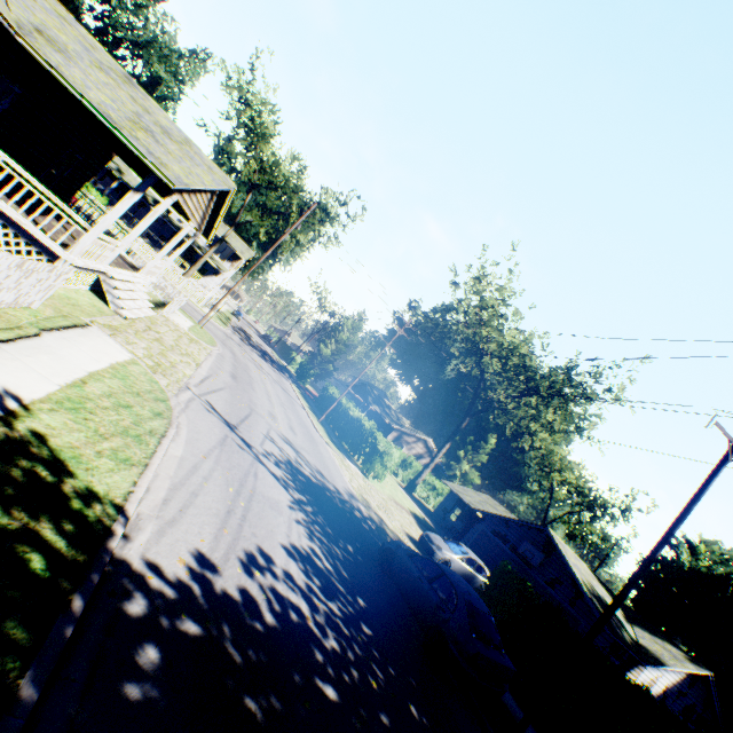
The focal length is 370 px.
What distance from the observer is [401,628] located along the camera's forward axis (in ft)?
30.1

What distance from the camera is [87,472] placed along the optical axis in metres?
5.21

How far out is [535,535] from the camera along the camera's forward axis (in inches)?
957

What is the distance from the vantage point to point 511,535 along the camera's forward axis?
25.5 m

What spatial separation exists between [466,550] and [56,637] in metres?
19.5

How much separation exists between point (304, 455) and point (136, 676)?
13.4 metres

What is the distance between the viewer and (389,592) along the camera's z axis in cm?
1063

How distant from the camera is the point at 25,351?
6.61 m

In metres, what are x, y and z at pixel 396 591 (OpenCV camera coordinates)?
(0.92, 6.86, 11.16)

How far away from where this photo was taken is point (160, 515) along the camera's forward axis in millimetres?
5832

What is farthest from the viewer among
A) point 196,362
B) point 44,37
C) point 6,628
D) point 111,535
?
point 196,362

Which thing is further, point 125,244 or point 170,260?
point 170,260

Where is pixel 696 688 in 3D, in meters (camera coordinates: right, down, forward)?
(20.57, 20.07, 22.81)

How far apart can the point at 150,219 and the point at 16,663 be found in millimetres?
13058

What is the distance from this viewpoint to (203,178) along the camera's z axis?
494 inches

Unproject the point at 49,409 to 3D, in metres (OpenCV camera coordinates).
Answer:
(-4.96, 0.67, 5.74)

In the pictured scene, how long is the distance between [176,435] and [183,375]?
496cm

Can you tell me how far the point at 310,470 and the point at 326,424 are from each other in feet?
62.4

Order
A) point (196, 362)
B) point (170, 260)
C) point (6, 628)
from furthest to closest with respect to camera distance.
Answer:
point (170, 260) > point (196, 362) > point (6, 628)

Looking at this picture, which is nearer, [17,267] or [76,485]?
[76,485]

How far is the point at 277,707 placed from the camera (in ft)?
14.7

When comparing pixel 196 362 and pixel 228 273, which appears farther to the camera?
pixel 228 273

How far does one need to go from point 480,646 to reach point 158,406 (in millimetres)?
9509
